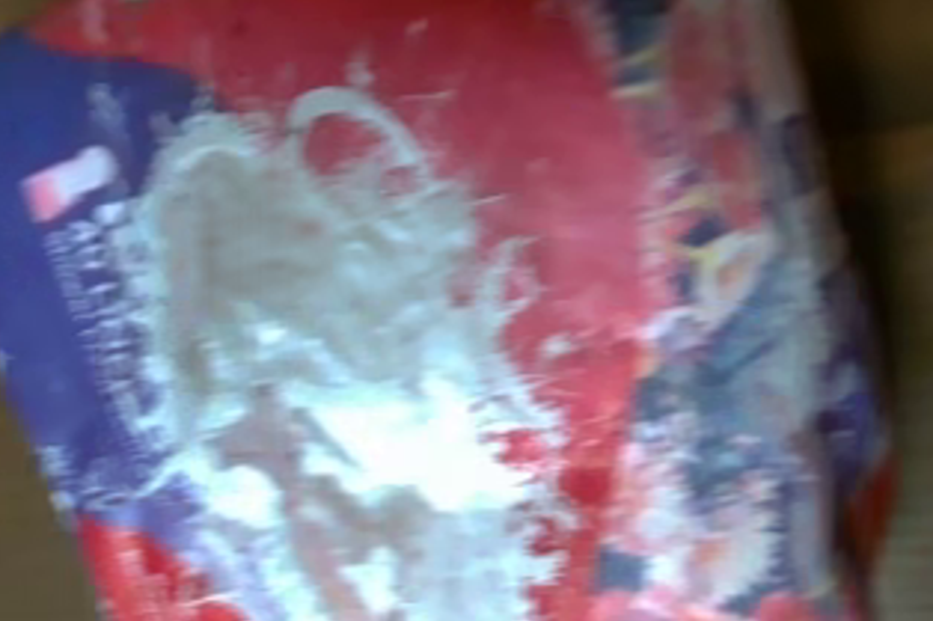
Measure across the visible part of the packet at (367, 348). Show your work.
Actual span ≈ 12.1 cm
Edge pixels: (18, 411), (846, 263)
Apparent span = √((846 - 18)² + (411 - 263)²) = 841 px
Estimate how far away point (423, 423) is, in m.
0.13
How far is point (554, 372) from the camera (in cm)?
11.9
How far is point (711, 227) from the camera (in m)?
0.11
